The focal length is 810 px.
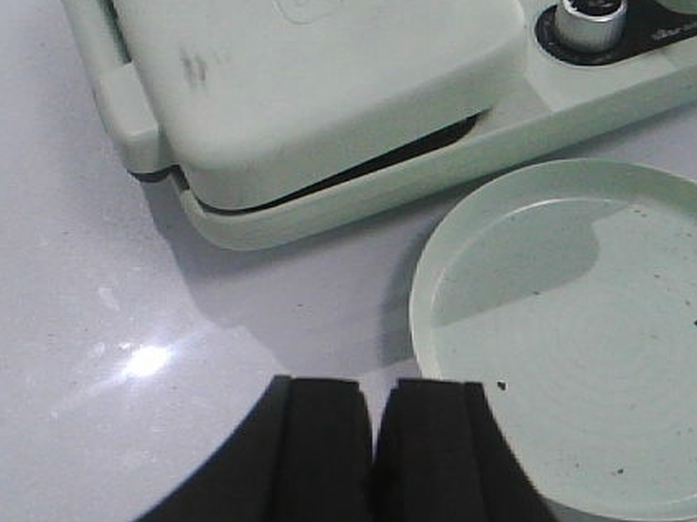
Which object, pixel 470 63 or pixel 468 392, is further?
pixel 470 63

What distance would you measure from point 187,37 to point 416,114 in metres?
0.108

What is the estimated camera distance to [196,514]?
0.264ft

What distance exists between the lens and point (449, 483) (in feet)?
0.293

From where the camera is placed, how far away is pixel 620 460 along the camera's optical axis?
0.341 metres

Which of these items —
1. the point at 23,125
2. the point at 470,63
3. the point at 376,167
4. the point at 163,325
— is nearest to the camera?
the point at 470,63

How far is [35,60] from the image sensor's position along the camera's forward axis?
0.508 metres

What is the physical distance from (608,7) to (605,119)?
0.177 ft

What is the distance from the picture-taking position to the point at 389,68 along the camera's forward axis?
338mm

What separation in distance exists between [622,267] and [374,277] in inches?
4.81

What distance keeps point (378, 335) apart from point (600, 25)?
184 millimetres

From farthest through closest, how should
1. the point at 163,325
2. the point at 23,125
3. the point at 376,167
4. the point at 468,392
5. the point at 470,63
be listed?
the point at 23,125
the point at 163,325
the point at 376,167
the point at 470,63
the point at 468,392

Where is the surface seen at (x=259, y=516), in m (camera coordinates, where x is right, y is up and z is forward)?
(-0.009, -0.025, 0.081)

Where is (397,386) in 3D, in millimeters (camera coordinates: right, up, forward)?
(7, -17, 112)

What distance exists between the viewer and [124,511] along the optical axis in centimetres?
34.6

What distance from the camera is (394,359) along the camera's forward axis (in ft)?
1.244

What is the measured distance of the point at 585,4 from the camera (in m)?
0.392

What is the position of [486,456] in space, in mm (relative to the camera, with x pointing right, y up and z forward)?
(16, -23, 95)

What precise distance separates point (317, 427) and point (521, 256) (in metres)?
0.313

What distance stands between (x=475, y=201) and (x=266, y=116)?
0.124 meters

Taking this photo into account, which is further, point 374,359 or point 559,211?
point 559,211

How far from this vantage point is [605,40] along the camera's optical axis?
39.3 cm
